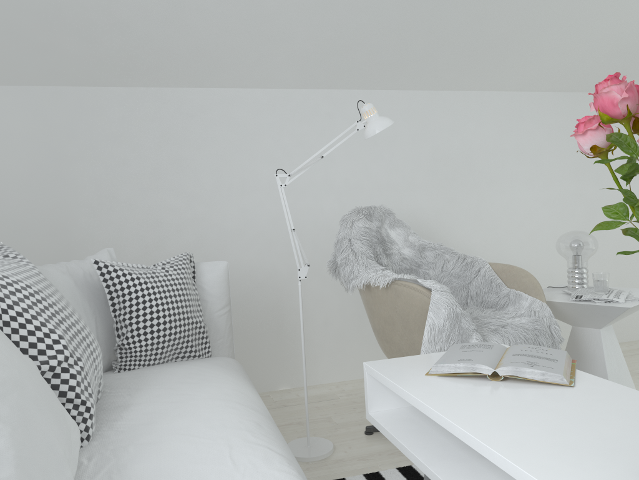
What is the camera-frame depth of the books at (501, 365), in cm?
141.7
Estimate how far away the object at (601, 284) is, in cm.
238.2
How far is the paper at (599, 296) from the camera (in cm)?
238.6
